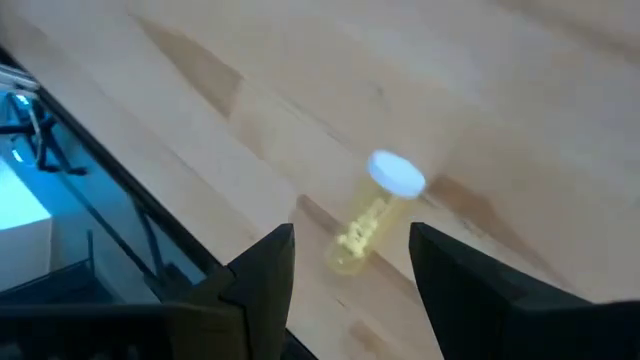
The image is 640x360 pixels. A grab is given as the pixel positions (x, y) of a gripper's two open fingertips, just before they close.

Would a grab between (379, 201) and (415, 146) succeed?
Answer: Yes

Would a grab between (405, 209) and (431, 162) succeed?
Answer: No

